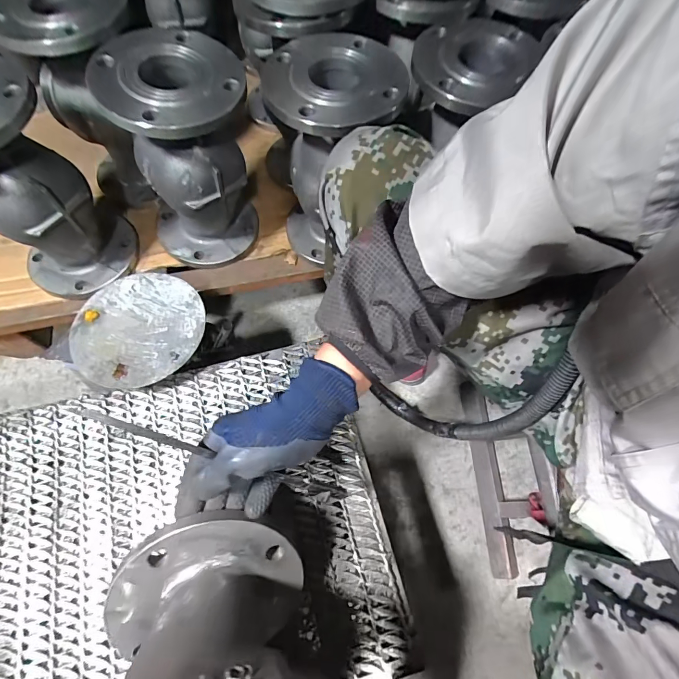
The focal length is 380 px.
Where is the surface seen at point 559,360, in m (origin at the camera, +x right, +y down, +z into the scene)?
(0.220, 0.021, 0.375)

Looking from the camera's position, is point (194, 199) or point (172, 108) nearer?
point (172, 108)

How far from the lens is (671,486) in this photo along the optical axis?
0.730 ft

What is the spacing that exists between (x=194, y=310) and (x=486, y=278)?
0.387m

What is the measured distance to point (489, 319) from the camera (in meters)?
0.367

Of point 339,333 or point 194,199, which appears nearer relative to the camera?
point 339,333

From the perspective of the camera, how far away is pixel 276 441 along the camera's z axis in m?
0.288

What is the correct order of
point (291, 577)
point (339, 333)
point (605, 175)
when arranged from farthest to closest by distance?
1. point (291, 577)
2. point (339, 333)
3. point (605, 175)

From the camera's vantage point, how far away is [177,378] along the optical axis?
0.511 metres

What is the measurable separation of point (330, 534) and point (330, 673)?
128 mm

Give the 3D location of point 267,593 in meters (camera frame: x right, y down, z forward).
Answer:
(-0.072, 0.253, 0.374)

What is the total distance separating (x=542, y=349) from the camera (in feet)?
1.235

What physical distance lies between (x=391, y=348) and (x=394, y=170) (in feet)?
0.522

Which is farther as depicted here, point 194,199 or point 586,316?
point 194,199

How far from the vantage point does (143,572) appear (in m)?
0.325

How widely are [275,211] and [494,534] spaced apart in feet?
2.230

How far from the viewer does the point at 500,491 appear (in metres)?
0.632

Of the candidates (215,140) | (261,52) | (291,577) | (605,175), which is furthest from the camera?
(261,52)

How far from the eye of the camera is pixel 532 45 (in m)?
0.505

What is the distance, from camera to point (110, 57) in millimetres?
421

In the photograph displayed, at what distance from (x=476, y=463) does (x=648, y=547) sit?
16.37 inches

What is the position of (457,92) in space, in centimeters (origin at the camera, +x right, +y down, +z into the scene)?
(14.5, -30.5, 46.3)

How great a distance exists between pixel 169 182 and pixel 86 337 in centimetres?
23.1
